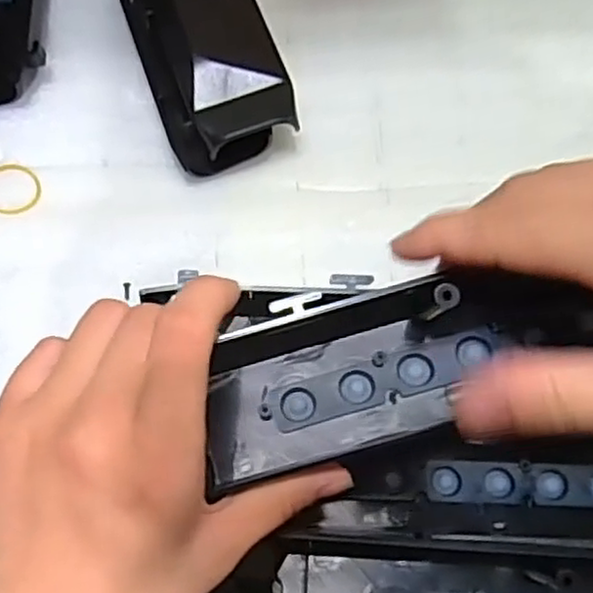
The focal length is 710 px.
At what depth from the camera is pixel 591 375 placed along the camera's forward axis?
0.663 feet

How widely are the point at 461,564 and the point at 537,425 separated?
109 millimetres

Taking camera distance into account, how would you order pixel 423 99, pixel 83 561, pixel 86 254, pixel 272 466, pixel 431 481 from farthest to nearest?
pixel 423 99 > pixel 86 254 > pixel 431 481 > pixel 272 466 > pixel 83 561

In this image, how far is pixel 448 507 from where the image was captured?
0.30 metres

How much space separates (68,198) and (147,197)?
3.9 centimetres

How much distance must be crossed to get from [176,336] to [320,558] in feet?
0.44

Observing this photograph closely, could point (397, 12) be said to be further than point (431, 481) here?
Yes

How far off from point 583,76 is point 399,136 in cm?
10.8

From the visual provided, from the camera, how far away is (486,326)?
26.8cm

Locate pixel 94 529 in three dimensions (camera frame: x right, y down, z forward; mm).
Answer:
(-58, 67, 195)

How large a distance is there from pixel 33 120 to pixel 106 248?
8.7cm

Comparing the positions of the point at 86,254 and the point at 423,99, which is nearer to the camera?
the point at 86,254

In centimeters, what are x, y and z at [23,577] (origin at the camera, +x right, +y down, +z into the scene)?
(-8.3, 8.6, 20.4)

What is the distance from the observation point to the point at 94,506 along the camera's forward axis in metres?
0.20

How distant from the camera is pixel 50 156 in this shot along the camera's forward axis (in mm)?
359

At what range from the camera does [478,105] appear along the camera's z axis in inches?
15.22

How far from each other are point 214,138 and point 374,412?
0.16 metres

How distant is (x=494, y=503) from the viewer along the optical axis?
299mm

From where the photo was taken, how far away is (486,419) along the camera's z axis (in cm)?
20.8

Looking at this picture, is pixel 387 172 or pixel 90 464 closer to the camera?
pixel 90 464

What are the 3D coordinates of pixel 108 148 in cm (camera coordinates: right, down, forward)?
(-9.8, -7.6, 36.4)

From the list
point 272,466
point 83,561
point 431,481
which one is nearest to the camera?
point 83,561

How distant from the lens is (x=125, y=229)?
1.132 ft
